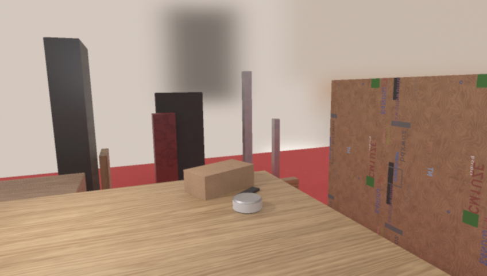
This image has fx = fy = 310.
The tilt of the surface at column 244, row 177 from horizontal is 90 deg.
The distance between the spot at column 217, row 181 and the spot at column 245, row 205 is 0.17 metres.
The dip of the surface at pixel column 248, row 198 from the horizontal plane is 0 deg.
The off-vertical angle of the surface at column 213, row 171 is 88 deg.
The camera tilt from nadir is 81 deg.
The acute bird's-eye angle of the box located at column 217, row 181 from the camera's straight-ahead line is 46 deg.
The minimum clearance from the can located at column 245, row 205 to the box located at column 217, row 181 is 0.10 metres.
